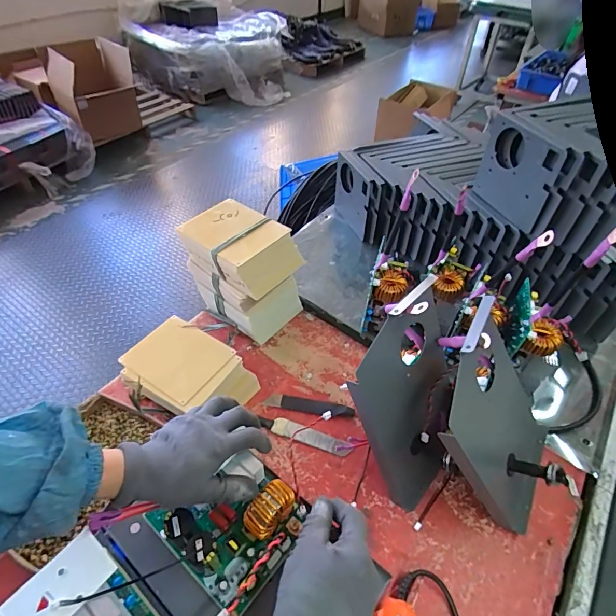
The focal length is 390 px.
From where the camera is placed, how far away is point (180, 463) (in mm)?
374

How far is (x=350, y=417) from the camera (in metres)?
0.633

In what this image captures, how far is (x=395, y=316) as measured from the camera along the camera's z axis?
0.446 meters

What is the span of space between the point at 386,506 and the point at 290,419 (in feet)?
0.620

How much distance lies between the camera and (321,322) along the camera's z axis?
0.783 meters

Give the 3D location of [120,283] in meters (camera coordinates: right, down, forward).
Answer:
(-0.994, -0.128, 2.075)

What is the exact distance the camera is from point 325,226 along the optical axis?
3.265 ft

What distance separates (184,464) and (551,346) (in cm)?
52.2

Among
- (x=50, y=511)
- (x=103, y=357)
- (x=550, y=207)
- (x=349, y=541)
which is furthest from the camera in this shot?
(x=103, y=357)

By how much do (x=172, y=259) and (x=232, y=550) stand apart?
1.981m

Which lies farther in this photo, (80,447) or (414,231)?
(414,231)

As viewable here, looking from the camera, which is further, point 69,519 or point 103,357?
point 103,357

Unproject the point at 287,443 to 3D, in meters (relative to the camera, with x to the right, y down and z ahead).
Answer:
(-0.032, 0.209, 0.605)

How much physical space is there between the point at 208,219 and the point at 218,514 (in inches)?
18.01

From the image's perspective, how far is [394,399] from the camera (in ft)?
1.581

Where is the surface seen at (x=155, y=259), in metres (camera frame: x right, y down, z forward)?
(-0.856, -0.273, 2.206)

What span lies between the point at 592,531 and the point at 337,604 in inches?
16.07

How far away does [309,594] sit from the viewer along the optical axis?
12.13 inches

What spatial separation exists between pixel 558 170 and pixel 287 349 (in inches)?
21.10

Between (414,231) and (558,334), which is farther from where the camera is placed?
(414,231)

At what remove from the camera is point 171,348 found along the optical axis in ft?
2.188

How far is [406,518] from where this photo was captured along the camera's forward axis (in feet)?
1.746

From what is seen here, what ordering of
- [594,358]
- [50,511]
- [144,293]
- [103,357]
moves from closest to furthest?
[50,511], [594,358], [103,357], [144,293]
